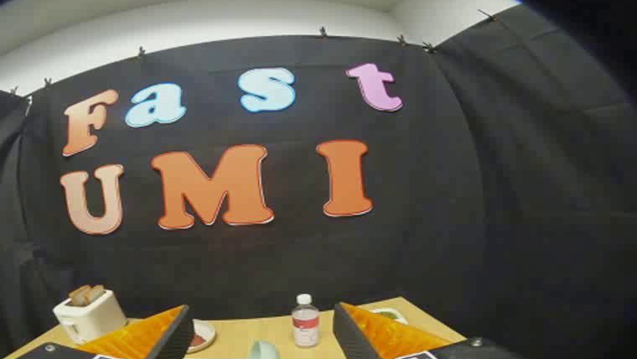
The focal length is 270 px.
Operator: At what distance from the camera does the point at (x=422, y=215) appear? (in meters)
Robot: The point at (x=422, y=215) has a depth from the camera of 0.898 meters.
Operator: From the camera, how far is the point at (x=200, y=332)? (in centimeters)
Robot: The depth of the point at (x=200, y=332) is 58.7 centimeters.
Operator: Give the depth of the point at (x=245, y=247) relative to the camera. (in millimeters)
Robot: Looking through the camera, the point at (x=245, y=247) is about 792 millimeters away.
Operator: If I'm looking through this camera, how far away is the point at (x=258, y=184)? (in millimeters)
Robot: The depth of the point at (x=258, y=184) is 821 millimeters.
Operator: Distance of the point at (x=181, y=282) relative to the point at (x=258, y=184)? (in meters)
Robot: Taking depth into account, the point at (x=258, y=184) and the point at (x=181, y=282) are 0.446 meters apart.
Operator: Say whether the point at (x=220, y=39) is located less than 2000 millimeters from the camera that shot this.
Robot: Yes
